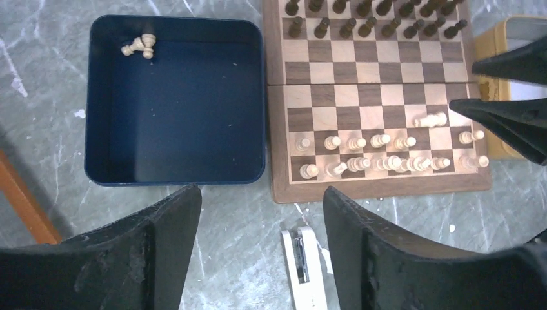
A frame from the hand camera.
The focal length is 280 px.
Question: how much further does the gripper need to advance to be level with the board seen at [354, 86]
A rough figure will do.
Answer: 8 inches

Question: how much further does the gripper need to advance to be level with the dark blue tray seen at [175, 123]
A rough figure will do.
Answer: 7 inches

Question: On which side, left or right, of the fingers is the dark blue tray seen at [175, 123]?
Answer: Left

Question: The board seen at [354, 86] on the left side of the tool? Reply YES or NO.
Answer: NO

